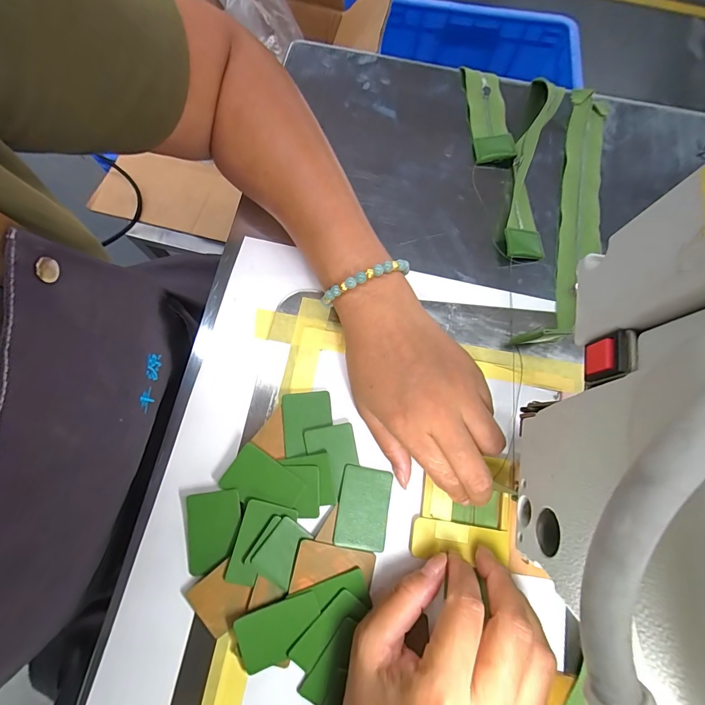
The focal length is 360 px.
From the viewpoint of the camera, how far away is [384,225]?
0.31 m

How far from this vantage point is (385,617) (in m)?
0.20

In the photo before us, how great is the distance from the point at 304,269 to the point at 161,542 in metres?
0.22

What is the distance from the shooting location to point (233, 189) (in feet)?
1.64

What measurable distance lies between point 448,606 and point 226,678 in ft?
0.50

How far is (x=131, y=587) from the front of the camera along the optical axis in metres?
0.24

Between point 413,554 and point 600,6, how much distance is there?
2616mm

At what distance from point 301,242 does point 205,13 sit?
6.74 inches

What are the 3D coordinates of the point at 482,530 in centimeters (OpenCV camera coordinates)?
(8.8, 12.2, 24.3)

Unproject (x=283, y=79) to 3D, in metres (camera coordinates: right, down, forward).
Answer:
(-0.051, -0.201, 0.263)

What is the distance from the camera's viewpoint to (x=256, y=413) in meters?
0.26

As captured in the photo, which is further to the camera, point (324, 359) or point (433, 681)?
point (324, 359)

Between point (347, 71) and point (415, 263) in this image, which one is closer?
point (415, 263)

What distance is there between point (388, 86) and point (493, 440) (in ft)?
1.12

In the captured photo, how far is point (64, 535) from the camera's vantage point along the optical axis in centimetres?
18.1

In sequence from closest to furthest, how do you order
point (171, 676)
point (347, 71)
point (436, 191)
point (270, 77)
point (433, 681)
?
point (433, 681) < point (171, 676) < point (270, 77) < point (436, 191) < point (347, 71)

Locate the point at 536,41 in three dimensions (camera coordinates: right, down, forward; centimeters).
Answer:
(34.1, -57.7, 66.0)

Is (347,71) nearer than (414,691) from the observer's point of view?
No

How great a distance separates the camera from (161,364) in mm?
245

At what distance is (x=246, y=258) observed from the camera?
29.6 centimetres

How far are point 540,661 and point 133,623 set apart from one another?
24.3 cm

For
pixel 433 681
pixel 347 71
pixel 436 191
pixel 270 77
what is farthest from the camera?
pixel 347 71

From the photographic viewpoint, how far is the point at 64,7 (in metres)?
0.16
